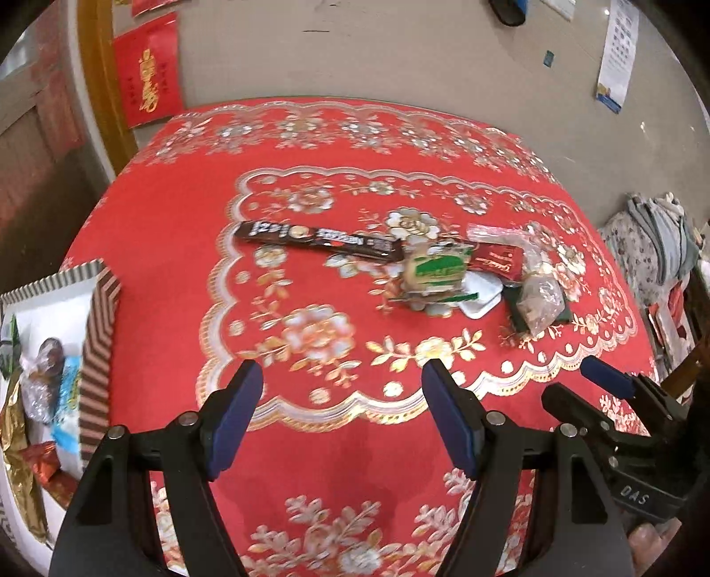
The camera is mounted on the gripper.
Input: the red floral tablecloth located at (337, 147) or the long dark stick pack located at (320, 240) nearer to camera
Output: The long dark stick pack
Input: Find the distance between the green-and-gold packet located at (437, 269) and the camera. A rough figure will do. Don't use digits.
Output: One hundred ninety-eight millimetres
Input: Hey, which is nearer the camera, point (408, 349) or point (381, 497)?
Output: Point (381, 497)
Input: Say which is more distant from the camera: point (401, 237) or point (280, 113).
Output: Point (280, 113)
Input: Which has the lower depth value, point (236, 501) or point (292, 230)?
Output: Point (236, 501)
Input: Tell me how far into the scene point (337, 310) sits, measured from the camera. A rough figure will do. Don't use digits.
Output: Two hundred seven millimetres
Input: Calculate the distance from the green-and-gold packet located at (437, 269) to point (280, 113). A rough figure will do. Don't use digits.
Output: Four hundred thirteen millimetres
